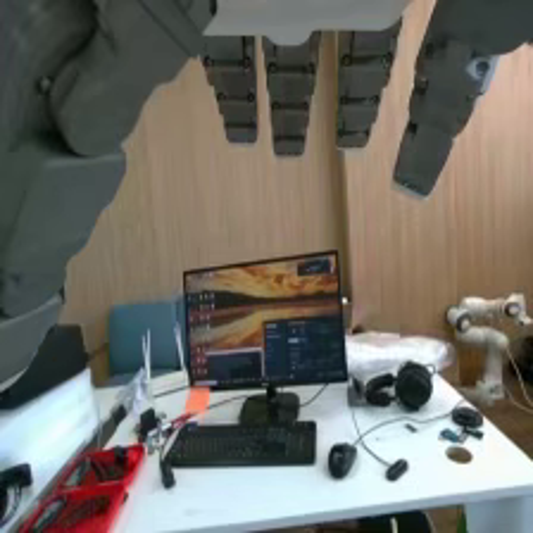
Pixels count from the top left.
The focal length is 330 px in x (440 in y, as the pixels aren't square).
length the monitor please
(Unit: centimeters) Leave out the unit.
53.0
